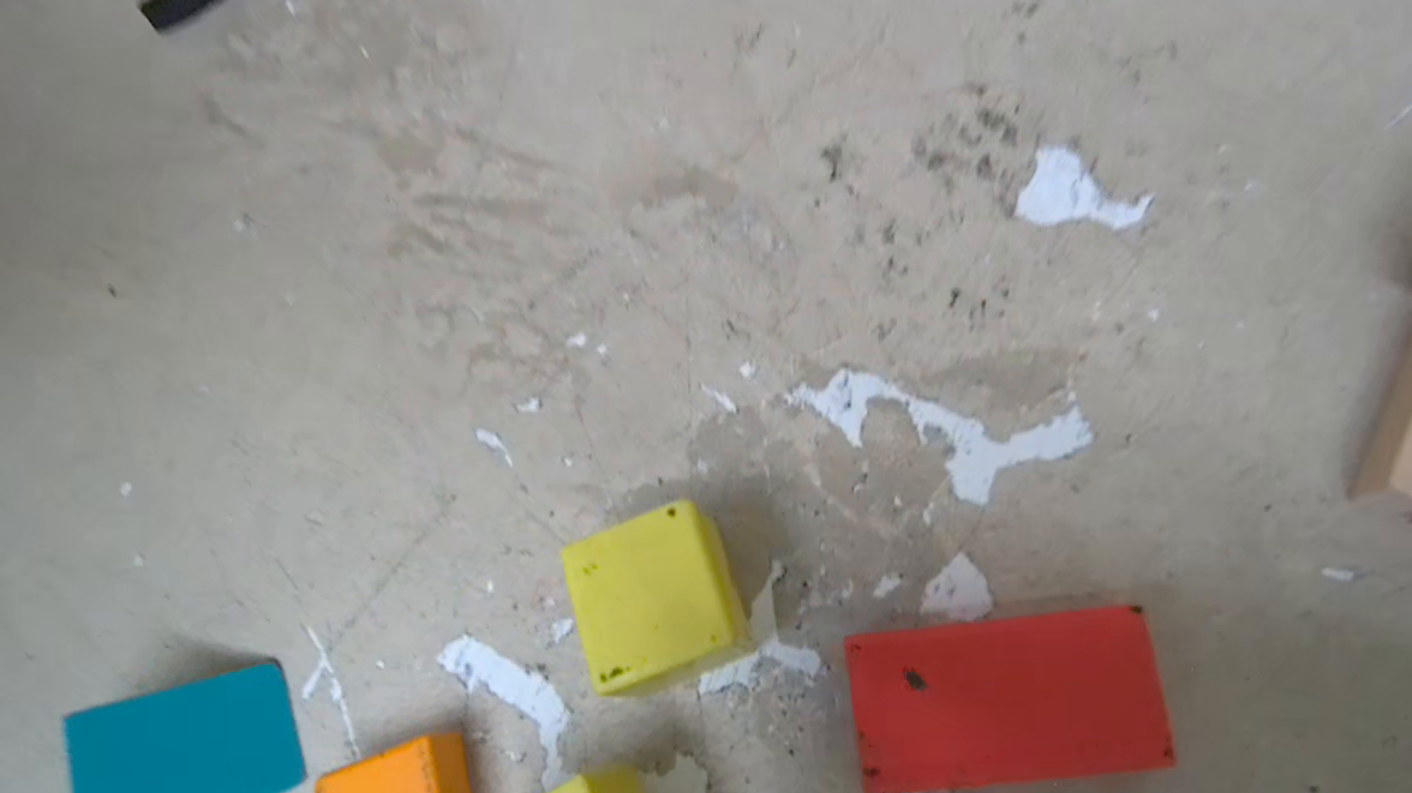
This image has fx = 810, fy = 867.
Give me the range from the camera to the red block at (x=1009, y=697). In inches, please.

The red block at (x=1009, y=697) lies at roughly 6.3 in from the camera.

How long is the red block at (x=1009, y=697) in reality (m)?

The object referred to as the red block at (x=1009, y=697) is roughly 0.060 m long.

